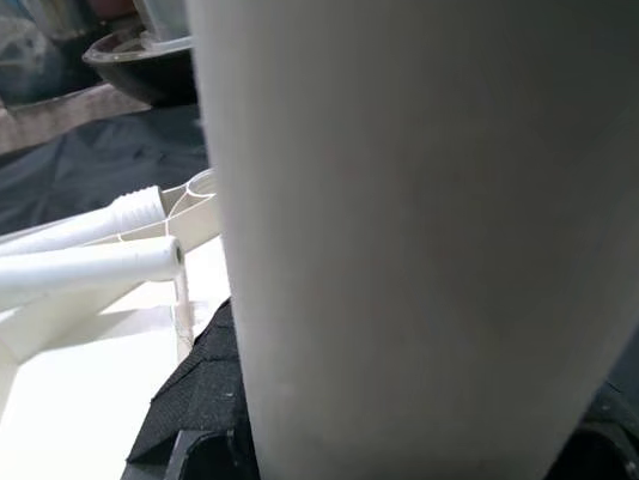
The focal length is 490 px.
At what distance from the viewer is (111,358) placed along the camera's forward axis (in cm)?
23.5

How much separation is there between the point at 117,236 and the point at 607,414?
0.885ft

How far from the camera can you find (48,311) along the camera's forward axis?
250 mm

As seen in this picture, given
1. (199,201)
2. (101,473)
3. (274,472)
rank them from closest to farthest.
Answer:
(274,472) → (101,473) → (199,201)

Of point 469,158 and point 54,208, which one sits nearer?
point 469,158

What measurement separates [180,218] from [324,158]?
266 millimetres

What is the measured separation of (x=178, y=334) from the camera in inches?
9.20

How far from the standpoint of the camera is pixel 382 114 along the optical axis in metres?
0.039

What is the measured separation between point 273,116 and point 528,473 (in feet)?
0.171

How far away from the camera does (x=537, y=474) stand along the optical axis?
61mm

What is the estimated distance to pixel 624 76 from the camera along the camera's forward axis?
3.6cm

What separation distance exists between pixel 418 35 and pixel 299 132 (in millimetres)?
12

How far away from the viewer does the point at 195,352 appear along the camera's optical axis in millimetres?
72

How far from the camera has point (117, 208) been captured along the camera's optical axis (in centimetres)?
29.8

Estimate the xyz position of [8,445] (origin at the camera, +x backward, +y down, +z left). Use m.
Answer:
(-0.203, 0.086, 0.130)

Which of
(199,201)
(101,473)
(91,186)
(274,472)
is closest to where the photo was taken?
(274,472)

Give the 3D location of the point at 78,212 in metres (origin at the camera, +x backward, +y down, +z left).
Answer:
(-0.387, -0.022, 0.194)

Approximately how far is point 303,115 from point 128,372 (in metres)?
0.217

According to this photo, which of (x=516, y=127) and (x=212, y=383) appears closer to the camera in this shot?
(x=516, y=127)

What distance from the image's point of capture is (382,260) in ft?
0.147

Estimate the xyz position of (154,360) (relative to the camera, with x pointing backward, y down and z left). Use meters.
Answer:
(-0.229, 0.057, 0.078)

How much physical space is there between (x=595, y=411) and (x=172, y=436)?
0.054 metres

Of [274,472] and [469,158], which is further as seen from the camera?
[274,472]
